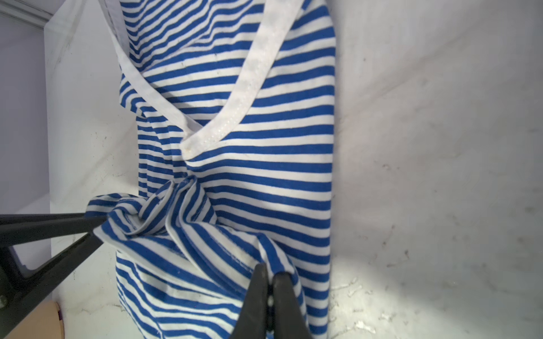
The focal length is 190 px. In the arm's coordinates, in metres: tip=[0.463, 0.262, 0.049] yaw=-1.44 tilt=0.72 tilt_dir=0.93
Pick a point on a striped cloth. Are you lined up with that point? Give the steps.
Striped cloth: at (227, 66)
Spot straight below the gripper: (269, 274)
Gap right in the image ≈ -0.039 m
Gap up in the image ≈ 0.112 m
Image right, in the arm's axes = (cos(yaw), sin(yaw)) = (cos(-1.44), sin(-1.44)) = (0.130, -0.991)
Image up, in the arm's axes = (-sin(yaw), cos(yaw)) = (0.991, 0.130)
Move = gap right × image right + gap up × image up = -0.039 × (0.130, -0.991) + 0.112 × (0.991, 0.130) = (0.106, 0.053) m
Goal = tip + move = (0.463, 0.262) + (0.106, 0.053) = (0.569, 0.315) m
Length of the move = √(0.106² + 0.053²) = 0.119 m
Lined up (within 0.02 m)? 0.119 ≥ 0.02, so no
